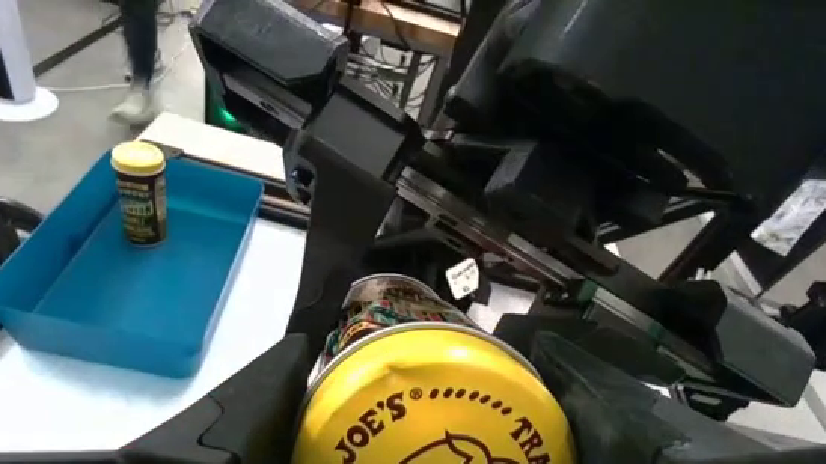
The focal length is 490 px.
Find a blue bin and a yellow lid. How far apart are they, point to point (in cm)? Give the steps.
Blue bin: pixel (100, 286), depth ≈ 50.6 cm
Yellow lid: pixel (137, 157), depth ≈ 48.7 cm
Difference across the image ≈ 13.9 cm
Depth difference = 50.6 − 48.7 = 1.9 cm
Straight-line distance = √(difference across the image² + depth difference²) = √(13.9² + 1.9²) = 14.0 cm
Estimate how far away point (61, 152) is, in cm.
192.0
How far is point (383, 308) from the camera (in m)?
0.116
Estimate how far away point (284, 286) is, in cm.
56.8
